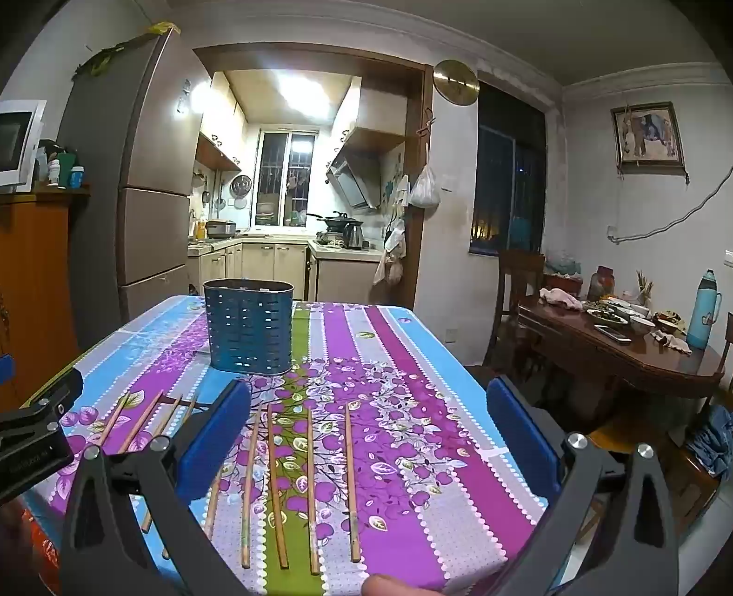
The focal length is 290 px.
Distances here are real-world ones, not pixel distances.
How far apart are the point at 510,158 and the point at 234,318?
2.184 m

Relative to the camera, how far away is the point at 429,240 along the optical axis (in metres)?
1.670

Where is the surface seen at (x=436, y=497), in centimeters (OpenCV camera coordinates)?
(7.1, 20.2, 23.2)

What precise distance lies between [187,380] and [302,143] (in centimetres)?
378.3

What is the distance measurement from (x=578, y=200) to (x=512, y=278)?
0.939 m

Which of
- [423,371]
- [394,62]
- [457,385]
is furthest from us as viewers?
[394,62]

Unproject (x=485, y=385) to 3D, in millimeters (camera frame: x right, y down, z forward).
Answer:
(749, 546, 1630)

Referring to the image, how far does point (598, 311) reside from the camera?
0.890 meters

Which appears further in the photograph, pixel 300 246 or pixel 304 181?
pixel 304 181

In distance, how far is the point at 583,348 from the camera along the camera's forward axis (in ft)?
2.398

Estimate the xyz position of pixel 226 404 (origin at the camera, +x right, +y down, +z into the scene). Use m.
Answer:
(-0.051, 0.039, 0.090)

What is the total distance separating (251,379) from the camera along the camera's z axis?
0.416 m

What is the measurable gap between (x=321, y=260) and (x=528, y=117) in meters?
2.085

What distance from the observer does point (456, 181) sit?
162.9cm

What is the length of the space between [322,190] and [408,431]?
3645 millimetres

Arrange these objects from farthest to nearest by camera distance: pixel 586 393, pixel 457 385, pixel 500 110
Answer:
pixel 500 110, pixel 586 393, pixel 457 385

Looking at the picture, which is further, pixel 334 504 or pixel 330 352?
pixel 330 352

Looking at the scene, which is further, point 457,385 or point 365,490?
point 457,385

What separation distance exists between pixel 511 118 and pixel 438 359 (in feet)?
7.136

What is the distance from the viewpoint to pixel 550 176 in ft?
6.208

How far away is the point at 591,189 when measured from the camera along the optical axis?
62.47 inches

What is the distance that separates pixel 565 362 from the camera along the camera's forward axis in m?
0.851

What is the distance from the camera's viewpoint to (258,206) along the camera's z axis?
3.451 metres
